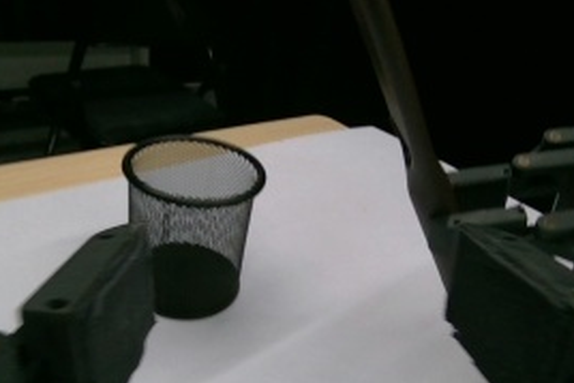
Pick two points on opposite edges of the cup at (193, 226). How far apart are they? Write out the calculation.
True size ≈ 12.6 cm
Edge pixels: (193, 138), (193, 317)
Apparent size = 317 - 138 = 179 px
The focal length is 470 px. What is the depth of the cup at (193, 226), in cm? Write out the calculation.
Distance from the camera = focal length · true size / apparent size = 470 · 12.6 / 179 = 33.1 cm
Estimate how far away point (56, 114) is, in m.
1.099
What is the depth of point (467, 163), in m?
1.266
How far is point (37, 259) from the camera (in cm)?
34.5
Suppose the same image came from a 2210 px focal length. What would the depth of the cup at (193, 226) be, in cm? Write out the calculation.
Distance from the camera = focal length · true size / apparent size = 2210 · 12.6 / 179 = 155.6 cm
